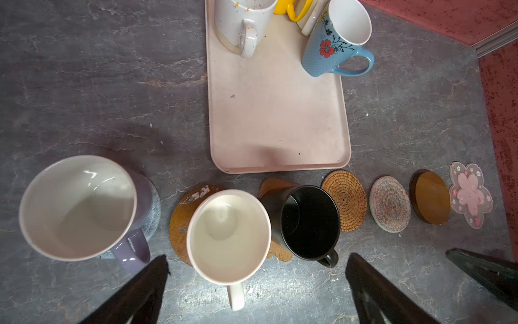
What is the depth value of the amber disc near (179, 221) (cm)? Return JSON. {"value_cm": 25.7}
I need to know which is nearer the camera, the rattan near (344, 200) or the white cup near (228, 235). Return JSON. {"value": "white cup"}
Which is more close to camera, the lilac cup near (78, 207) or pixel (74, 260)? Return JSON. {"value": "pixel (74, 260)"}
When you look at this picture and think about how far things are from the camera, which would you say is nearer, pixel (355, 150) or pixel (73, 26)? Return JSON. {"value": "pixel (73, 26)"}
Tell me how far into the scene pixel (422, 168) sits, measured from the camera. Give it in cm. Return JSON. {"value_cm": 42.7}
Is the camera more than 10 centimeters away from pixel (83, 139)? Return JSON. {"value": true}
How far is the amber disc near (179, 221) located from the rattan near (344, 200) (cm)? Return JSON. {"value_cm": 29.2}
